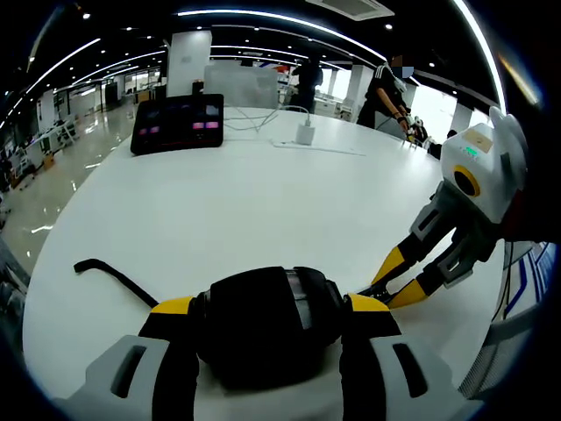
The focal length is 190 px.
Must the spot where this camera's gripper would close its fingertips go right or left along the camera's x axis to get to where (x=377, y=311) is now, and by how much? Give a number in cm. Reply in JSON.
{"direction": "right", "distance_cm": 5.1}

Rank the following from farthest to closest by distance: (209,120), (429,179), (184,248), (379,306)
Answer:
(429,179)
(209,120)
(184,248)
(379,306)

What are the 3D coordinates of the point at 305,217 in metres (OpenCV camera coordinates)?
(0.040, 0.006, 0.249)

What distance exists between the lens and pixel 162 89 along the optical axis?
314.9 centimetres

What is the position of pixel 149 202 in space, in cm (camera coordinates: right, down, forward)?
(-18.2, -1.7, 22.3)

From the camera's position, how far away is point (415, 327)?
0.136 m

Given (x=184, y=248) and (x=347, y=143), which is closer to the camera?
(x=184, y=248)

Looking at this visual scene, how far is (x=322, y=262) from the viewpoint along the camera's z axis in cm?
19.5

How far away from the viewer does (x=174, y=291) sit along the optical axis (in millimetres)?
140

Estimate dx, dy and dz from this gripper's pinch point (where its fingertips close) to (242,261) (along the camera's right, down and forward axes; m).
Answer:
(-0.037, -0.010, 0.065)

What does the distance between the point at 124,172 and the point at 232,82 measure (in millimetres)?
868

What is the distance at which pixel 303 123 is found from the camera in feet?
2.404

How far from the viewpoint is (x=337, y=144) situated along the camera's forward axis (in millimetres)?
563

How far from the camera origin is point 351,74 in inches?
177.95

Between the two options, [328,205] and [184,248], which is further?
[328,205]

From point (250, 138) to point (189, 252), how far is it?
37.9cm

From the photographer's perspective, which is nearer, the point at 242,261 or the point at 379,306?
the point at 379,306

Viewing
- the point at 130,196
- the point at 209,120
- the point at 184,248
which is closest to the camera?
the point at 184,248

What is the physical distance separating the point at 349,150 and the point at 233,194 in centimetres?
43.6

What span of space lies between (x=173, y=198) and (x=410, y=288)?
30.6 centimetres

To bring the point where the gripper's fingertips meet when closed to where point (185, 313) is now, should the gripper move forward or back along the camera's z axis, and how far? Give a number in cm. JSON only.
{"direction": "back", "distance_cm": 3.9}

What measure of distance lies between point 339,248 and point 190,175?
0.845 ft

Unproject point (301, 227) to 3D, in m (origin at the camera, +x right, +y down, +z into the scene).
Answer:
(0.033, 0.018, 0.233)

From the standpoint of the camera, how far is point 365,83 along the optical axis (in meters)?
4.382

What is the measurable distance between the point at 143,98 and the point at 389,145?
545.7cm

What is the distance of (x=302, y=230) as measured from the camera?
0.752 feet

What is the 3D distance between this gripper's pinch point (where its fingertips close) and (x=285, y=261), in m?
0.074
